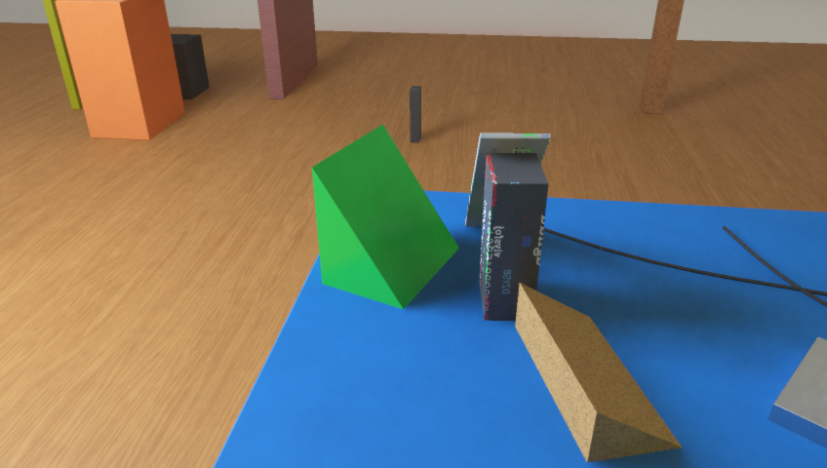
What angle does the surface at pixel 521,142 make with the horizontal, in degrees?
about 53 degrees
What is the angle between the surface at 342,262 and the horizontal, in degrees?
about 90 degrees
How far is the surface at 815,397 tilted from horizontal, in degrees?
about 0 degrees
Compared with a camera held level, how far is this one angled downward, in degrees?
about 29 degrees
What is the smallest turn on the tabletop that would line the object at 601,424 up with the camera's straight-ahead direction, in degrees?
about 11 degrees
